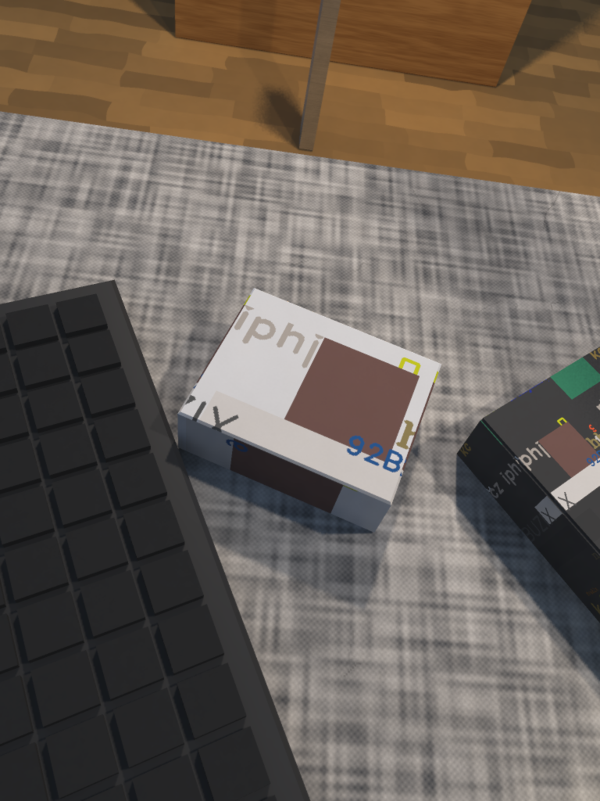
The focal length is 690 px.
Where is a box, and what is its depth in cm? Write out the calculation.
Position in the image: (309, 408)
Opposite edges: (209, 362), (410, 449)
Size in pixels = √((410 - 209)² + (449 - 362)²) = 219 px
True size ≈ 8.0 cm
Depth = focal length × true size / size in pixels = 690 × 8.0 / 219 = 25.2 cm
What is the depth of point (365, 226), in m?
0.345
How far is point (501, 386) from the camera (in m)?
0.303
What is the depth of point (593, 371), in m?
0.278
